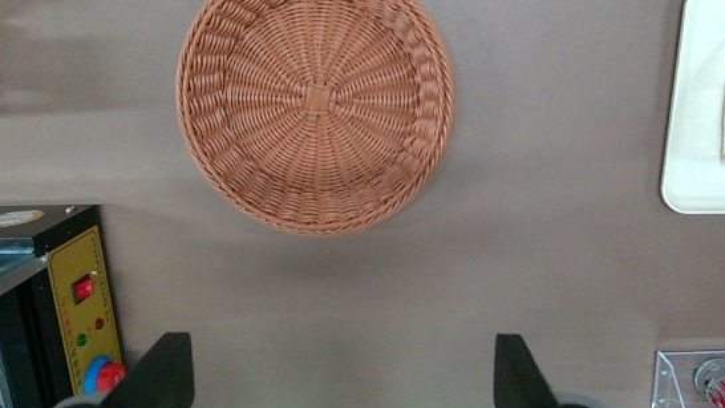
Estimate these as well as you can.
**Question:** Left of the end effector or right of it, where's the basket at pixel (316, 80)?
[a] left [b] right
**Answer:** a

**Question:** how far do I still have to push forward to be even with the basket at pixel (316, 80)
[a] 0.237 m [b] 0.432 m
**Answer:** b

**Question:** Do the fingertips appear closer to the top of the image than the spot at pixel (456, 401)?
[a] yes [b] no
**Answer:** a

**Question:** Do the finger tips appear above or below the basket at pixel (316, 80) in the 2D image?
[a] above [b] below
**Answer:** b

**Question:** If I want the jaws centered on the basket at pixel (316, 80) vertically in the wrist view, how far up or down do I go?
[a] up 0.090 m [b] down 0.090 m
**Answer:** a

